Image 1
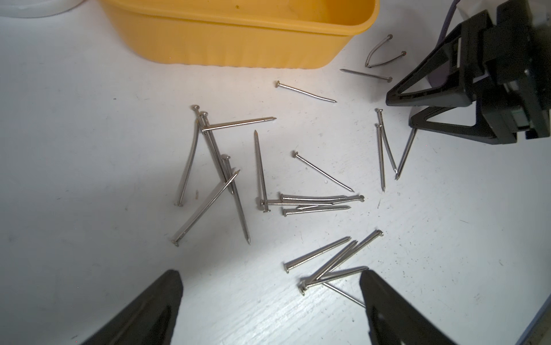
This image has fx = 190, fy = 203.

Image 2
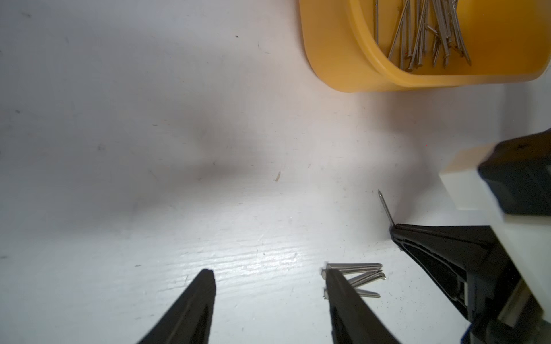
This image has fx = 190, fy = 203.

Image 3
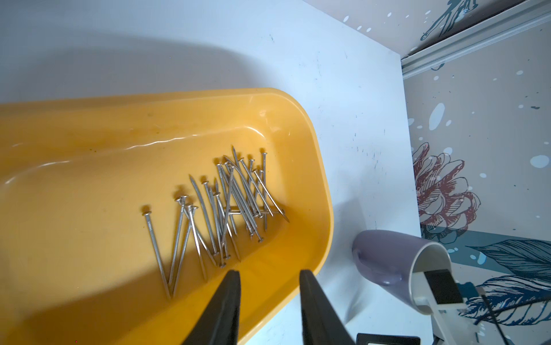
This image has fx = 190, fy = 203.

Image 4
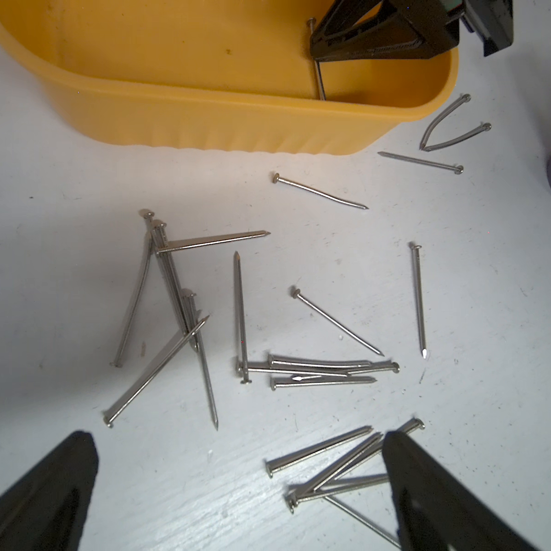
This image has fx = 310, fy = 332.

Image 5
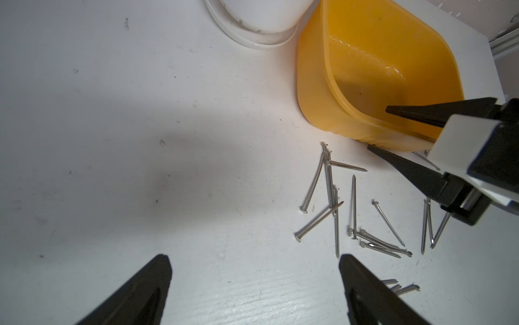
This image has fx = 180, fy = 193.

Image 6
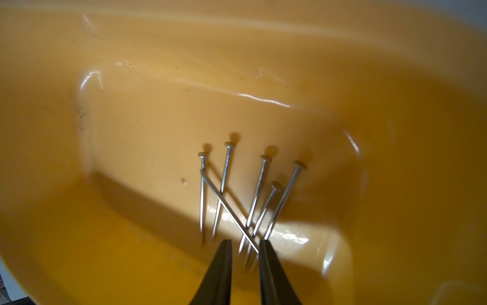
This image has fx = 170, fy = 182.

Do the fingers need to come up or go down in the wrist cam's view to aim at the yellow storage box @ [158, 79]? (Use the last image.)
up
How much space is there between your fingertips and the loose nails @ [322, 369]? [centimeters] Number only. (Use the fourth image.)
11.1
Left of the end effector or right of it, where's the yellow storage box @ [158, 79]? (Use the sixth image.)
left
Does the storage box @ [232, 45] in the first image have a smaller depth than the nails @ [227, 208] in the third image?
yes
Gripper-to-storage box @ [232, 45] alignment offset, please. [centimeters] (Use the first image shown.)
3.4 to the left / 10.2 up
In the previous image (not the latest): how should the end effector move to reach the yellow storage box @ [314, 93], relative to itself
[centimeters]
5.9 to the right / 6.0 up / 13.3 forward
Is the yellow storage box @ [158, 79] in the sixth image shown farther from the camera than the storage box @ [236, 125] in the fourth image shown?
no
